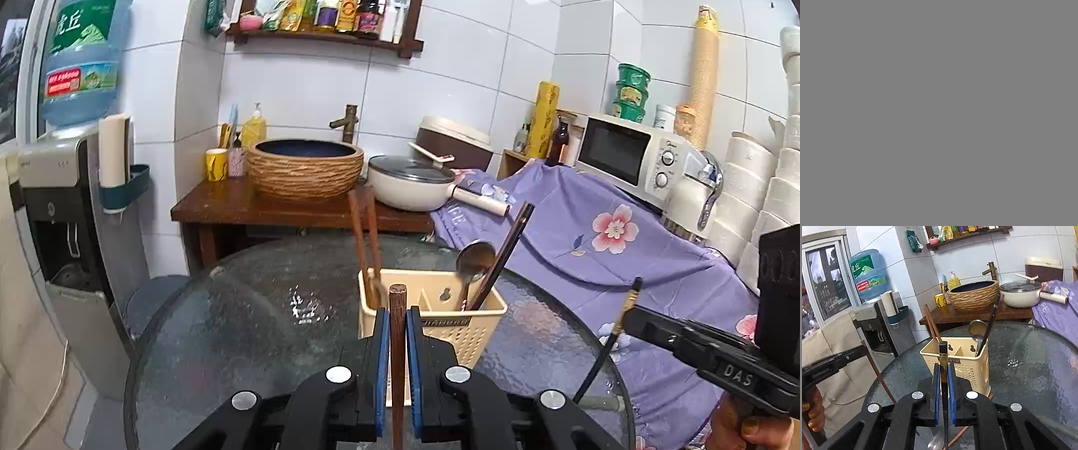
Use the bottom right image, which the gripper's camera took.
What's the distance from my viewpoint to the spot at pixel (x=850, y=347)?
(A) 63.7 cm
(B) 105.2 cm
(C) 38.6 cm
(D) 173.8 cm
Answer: (B) 105.2 cm
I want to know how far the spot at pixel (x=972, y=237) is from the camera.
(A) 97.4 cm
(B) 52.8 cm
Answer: (A) 97.4 cm
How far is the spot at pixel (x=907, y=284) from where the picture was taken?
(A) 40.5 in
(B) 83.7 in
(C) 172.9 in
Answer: (A) 40.5 in
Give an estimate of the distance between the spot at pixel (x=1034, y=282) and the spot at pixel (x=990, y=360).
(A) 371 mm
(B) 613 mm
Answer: (B) 613 mm
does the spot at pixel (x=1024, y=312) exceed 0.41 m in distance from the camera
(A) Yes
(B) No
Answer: (A) Yes
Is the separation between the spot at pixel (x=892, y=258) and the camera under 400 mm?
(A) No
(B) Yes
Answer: (A) No
